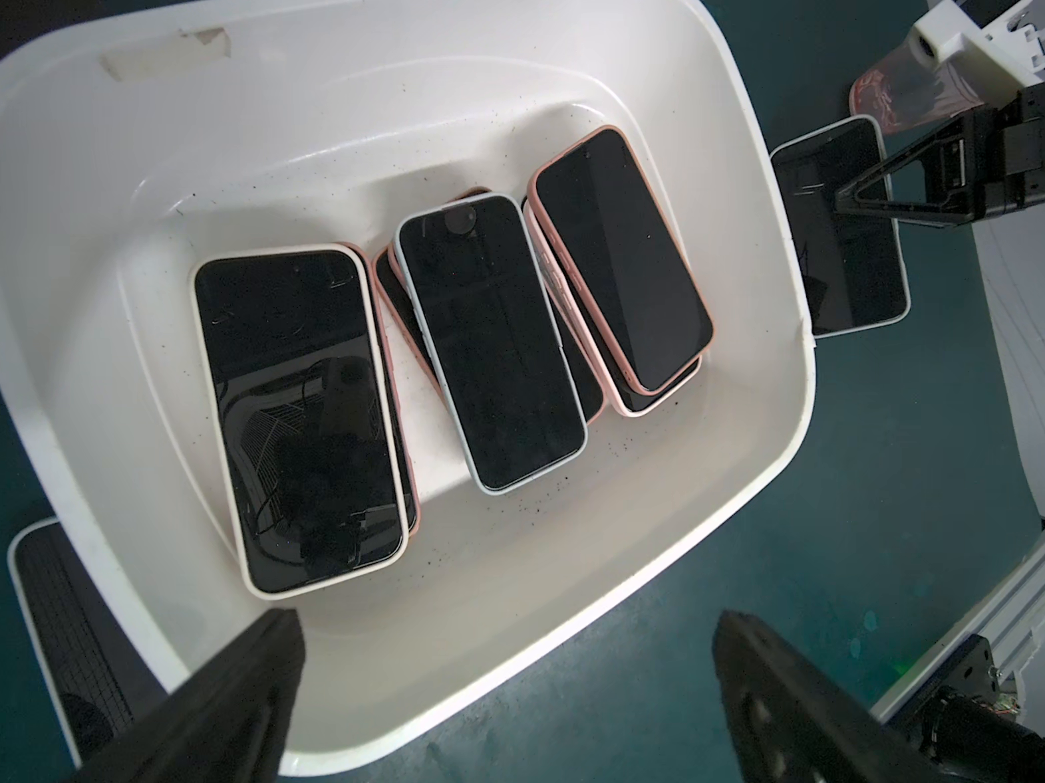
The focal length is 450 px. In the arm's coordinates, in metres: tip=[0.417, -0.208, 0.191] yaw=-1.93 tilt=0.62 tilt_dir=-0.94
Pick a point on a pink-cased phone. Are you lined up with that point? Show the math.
Pink-cased phone: at (532, 189)
Where the gripper would land if it went straight down: (408, 505)
Gap right in the picture ≈ 0.068 m
Gap up in the picture ≈ 0.161 m
Picture right, in the arm's axes = (cos(yaw), sin(yaw)) = (cos(-1.93), sin(-1.93)) = (-0.352, -0.936)
Picture up, in the arm's axes = (-sin(yaw), cos(yaw)) = (0.936, -0.352)
Move = gap right · picture right + gap up · picture up = 0.068 · (-0.352, -0.936) + 0.161 · (0.936, -0.352) = (0.127, -0.120) m
New position = tip + move = (0.417, -0.208) + (0.127, -0.120) = (0.544, -0.328) m
Length of the move = √(0.127² + (-0.120)²) = 0.175 m
Lined up (within 0.02 m)? 0.175 ≥ 0.02, so no
